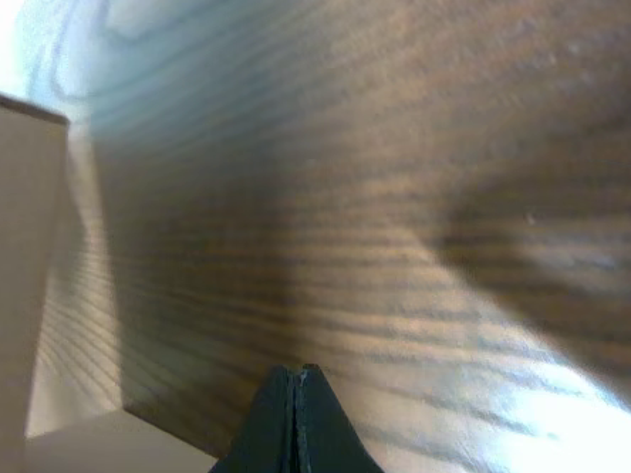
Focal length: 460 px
The depth of the point at (235,151) is 0.177m.
From where the picture was taken, the point at (586,392) is about 0.096m away.
Depth-wise, the point at (321,114) exceeds the point at (569,301) by 0.045m.
